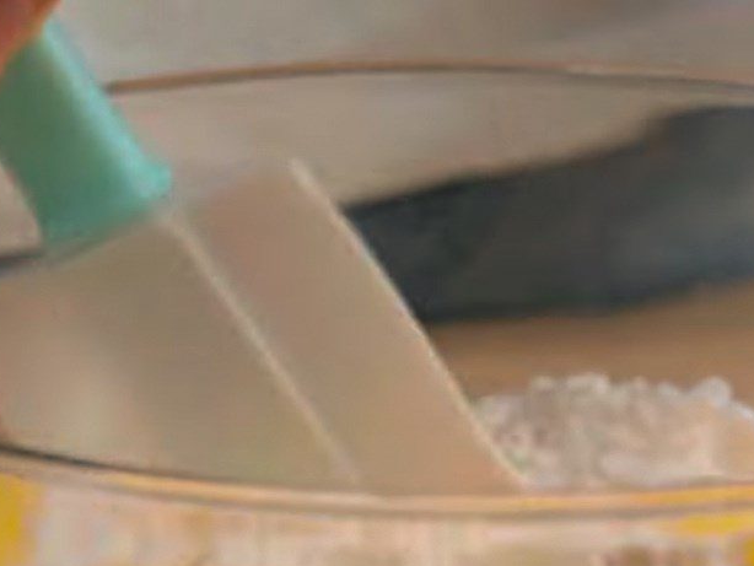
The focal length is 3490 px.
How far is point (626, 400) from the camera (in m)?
0.638
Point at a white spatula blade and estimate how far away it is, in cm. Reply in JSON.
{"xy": [348, 337], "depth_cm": 58.8}
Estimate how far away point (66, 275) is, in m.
0.553
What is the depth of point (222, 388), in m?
0.552
